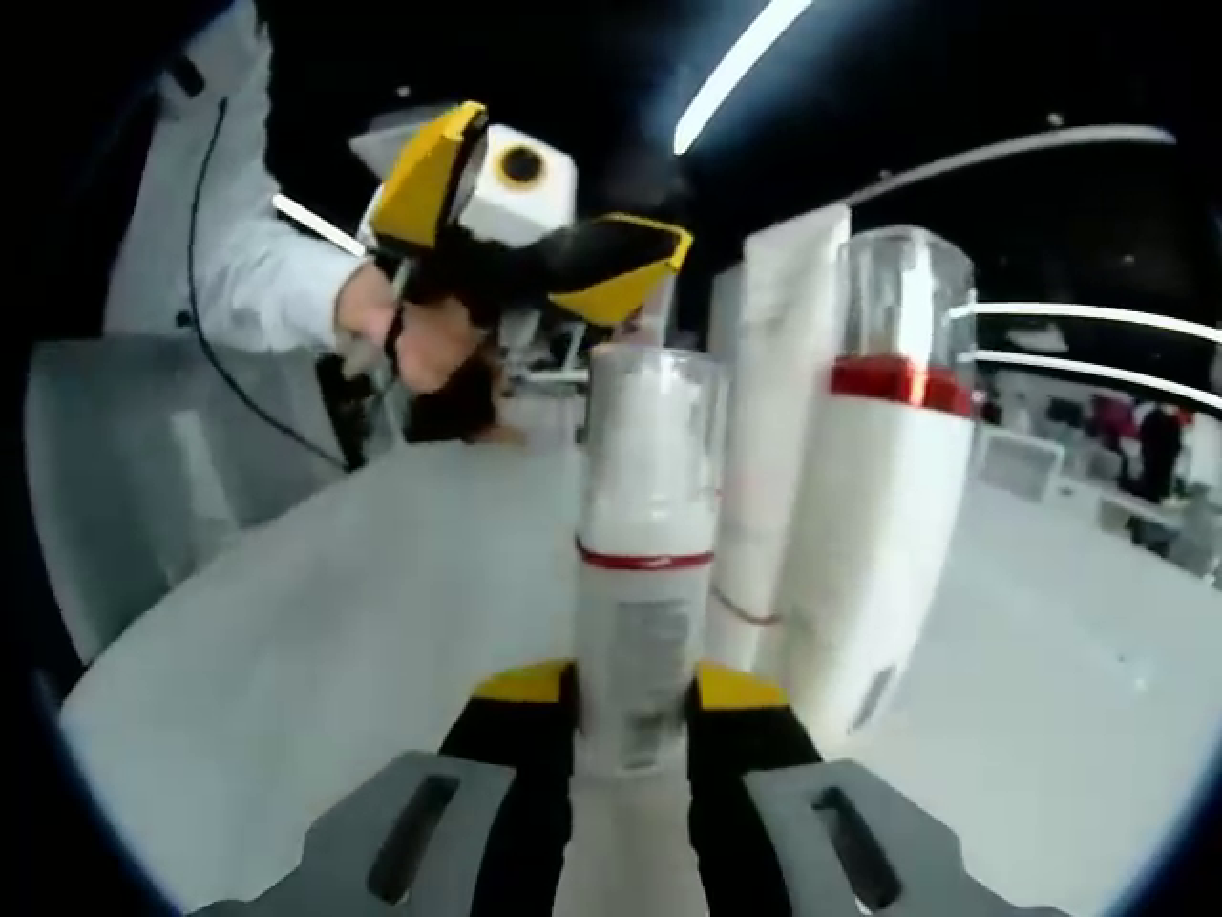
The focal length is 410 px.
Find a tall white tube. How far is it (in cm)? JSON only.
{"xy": [888, 438], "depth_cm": 8.5}
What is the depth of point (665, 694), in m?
0.09
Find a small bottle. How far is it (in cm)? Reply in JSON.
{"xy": [646, 533], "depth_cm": 7.9}
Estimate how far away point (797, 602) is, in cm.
11.9
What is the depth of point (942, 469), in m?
0.08
